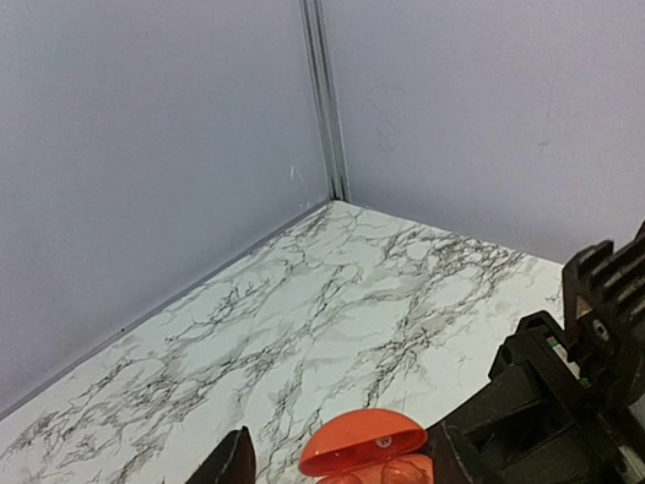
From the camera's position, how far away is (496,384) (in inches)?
5.84

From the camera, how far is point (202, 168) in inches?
27.00

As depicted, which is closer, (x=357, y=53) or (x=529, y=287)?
(x=529, y=287)

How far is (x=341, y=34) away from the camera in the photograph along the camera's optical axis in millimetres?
736

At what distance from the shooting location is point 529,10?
0.483 m

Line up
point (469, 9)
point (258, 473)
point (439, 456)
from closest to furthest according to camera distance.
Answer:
point (439, 456) → point (258, 473) → point (469, 9)

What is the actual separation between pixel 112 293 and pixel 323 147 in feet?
1.712

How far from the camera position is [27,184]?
0.478 meters

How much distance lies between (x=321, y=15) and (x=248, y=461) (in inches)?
32.37

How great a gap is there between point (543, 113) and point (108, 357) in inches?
30.23

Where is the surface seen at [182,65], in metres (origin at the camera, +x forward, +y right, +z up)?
(0.603, -0.229, 0.283)

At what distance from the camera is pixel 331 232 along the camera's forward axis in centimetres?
77.9

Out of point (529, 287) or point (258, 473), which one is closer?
point (258, 473)

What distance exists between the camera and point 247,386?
19.40 inches

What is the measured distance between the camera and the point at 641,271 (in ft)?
0.269

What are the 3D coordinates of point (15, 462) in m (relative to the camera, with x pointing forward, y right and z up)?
(0.403, -0.421, -0.300)

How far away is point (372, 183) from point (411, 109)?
204 mm

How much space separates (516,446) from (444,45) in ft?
2.048

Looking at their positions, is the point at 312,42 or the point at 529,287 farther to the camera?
the point at 312,42

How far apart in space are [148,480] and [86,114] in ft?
1.610

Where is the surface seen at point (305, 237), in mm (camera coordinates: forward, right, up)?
(778, -31, 9)

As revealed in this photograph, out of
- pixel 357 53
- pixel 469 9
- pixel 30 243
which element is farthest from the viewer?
pixel 357 53

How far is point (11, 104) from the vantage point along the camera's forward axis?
43.1 centimetres
